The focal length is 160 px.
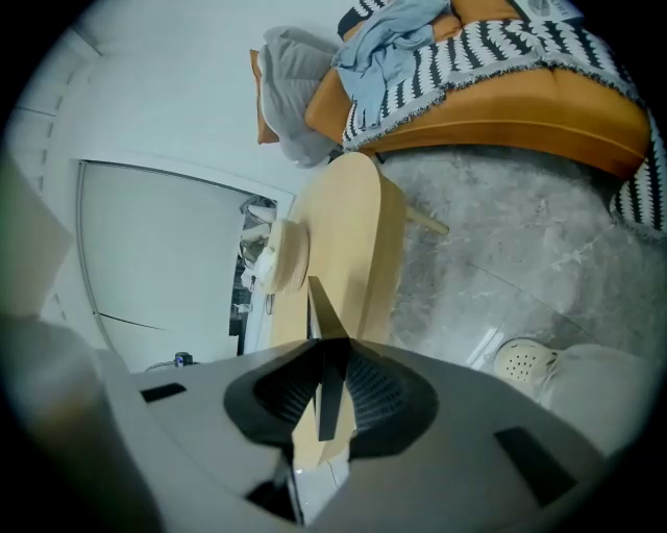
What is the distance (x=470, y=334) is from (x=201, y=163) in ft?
5.839

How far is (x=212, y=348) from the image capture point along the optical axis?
1.628 meters

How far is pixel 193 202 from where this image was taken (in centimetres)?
108.5

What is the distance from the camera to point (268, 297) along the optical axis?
59.23 inches

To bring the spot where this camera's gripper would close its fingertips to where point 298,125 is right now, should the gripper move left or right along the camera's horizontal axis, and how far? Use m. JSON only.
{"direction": "left", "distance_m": 0.146}

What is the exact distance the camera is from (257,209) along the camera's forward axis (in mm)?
1179

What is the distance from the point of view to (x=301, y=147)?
69.5 cm

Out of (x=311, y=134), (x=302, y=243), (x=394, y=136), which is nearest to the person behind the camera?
(x=302, y=243)

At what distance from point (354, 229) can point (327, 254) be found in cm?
9.0

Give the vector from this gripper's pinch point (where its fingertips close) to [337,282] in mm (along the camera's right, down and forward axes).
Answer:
(16, -18, 187)

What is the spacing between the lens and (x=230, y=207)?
127.8 cm

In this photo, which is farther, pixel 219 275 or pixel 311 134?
pixel 219 275

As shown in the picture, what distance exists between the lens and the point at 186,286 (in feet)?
4.196

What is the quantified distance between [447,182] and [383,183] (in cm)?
51.2

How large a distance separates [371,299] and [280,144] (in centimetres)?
88.9

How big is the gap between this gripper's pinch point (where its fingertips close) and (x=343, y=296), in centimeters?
16.6

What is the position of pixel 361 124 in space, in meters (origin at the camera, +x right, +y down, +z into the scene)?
(0.104, -0.500, 0.450)

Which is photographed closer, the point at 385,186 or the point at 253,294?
the point at 385,186

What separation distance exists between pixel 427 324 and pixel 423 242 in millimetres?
325

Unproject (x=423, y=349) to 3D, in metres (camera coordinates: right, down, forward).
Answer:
(0.350, 0.328, 0.510)

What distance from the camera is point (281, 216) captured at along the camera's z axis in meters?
1.296

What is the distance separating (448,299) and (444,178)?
48.6cm

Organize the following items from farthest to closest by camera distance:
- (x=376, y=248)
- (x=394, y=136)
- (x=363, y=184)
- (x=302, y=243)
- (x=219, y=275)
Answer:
1. (x=219, y=275)
2. (x=394, y=136)
3. (x=302, y=243)
4. (x=363, y=184)
5. (x=376, y=248)

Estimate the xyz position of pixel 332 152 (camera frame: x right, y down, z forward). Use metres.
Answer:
(0.006, -0.857, 1.062)

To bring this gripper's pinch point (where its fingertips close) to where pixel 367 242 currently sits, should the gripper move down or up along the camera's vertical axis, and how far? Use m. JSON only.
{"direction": "up", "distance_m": 0.087}

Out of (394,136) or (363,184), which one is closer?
(363,184)

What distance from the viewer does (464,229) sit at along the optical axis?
456mm
